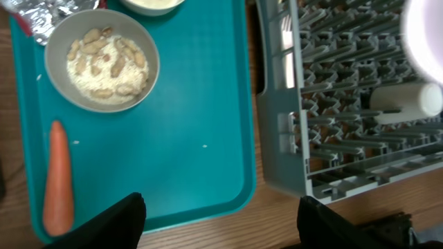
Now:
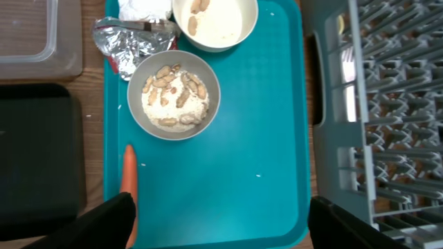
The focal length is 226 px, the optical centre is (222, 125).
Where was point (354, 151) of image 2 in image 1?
[293, 117]
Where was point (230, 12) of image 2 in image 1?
out of view
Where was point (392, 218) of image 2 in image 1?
[323, 175]
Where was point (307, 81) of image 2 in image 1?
[250, 51]
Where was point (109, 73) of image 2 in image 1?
[18, 36]
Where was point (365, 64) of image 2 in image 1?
[301, 35]
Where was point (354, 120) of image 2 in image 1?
[292, 86]
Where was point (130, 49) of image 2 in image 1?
[46, 6]
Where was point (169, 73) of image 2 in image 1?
[100, 38]
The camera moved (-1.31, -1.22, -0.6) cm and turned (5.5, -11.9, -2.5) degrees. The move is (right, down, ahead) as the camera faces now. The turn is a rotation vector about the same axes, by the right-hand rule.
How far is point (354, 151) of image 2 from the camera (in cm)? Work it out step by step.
In image 1: (293, 117)
Lens distortion: small
Corrected for the turn = (293, 117) rotated by (-5.5, 11.9, 2.5) degrees = (349, 144)
Disparity in y = 144 - 151 = -7 px, too small to triangulate
Depth by eye ≈ 29.9 cm
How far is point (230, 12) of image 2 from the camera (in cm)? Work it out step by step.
In image 1: out of view, so can't triangulate
Depth by eye ≈ 34.9 cm
